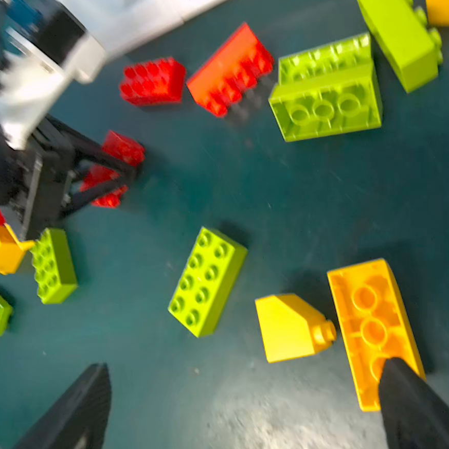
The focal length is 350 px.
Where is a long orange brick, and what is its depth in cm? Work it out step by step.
Location: (368, 321)
Endpoints: (344, 343), (409, 327)
Span in the image = √((409 - 344)² + (343 - 327)²) = 67 px
True span ≈ 3.3 cm
Distance = focal length · true span / span in the image = 350 · 3.3 / 67 = 17.2 cm
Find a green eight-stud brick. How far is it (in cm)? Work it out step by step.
Location: (206, 281)
Endpoints: (187, 328), (226, 235)
Span in the image = √((226 - 187)² + (328 - 235)²) = 101 px
True span ≈ 6.7 cm
Distance = focal length · true span / span in the image = 350 · 6.7 / 101 = 23.2 cm
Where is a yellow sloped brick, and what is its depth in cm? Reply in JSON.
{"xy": [292, 329], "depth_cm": 19.2}
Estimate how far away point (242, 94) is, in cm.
28.6
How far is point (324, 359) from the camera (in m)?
0.210
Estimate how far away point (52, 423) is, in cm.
7.3
